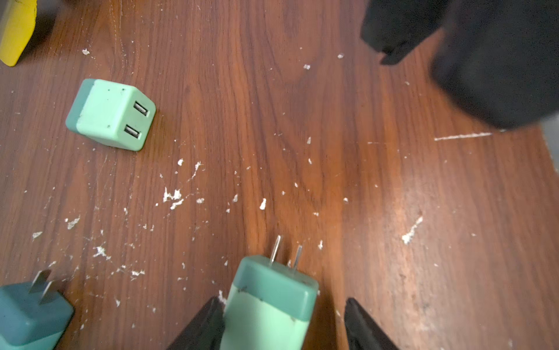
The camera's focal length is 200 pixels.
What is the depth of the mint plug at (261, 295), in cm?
9.6
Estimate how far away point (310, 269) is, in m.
0.12
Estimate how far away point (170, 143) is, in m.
0.15
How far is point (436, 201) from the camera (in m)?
0.11
